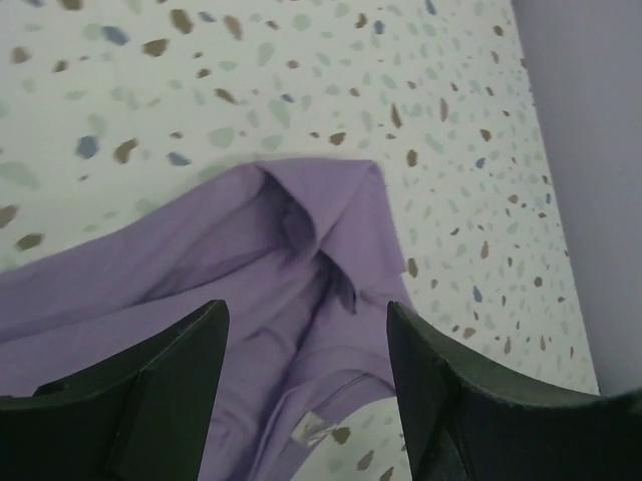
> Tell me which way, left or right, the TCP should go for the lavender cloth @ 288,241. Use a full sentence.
Measured against the claw, the lavender cloth @ 288,241 lies left.
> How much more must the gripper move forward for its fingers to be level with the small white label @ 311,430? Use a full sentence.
The remaining forward travel before the fingers are even with the small white label @ 311,430 is 1.9 centimeters.
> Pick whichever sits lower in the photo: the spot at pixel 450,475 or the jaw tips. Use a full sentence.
In the photo, the spot at pixel 450,475 appears lower than the jaw tips.
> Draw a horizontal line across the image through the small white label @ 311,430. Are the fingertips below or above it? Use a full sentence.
The fingertips appear above the small white label @ 311,430 in the image.
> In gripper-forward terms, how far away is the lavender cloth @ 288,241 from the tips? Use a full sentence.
To be level with the lavender cloth @ 288,241, the gripper must still advance 13.3 centimeters.
